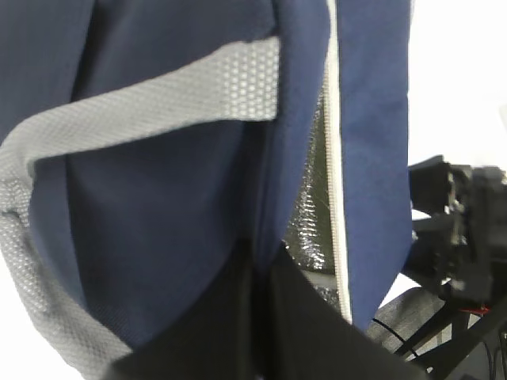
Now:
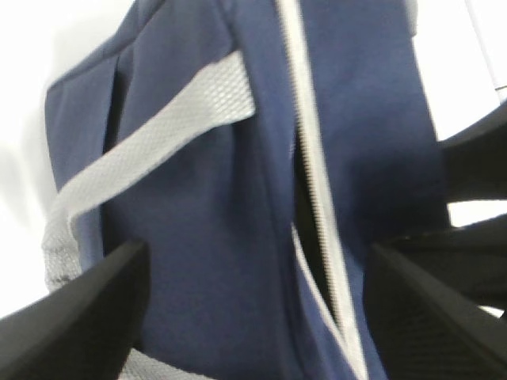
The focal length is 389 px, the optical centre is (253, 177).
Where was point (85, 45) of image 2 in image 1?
out of view
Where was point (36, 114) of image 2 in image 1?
out of view
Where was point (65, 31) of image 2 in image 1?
out of view
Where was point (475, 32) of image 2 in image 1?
out of view
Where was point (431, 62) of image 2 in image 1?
out of view
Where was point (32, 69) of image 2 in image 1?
out of view
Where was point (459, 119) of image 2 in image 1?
out of view
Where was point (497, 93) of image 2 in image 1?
out of view
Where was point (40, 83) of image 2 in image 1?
out of view
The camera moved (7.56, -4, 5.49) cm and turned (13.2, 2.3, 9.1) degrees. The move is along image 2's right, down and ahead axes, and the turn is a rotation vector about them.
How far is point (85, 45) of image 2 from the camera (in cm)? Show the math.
Same point in image 1: out of view, so can't triangulate
Depth by eye ≈ 28.8 cm
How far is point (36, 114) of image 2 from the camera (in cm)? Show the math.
Same point in image 1: out of view, so can't triangulate
Depth by eye ≈ 26.6 cm
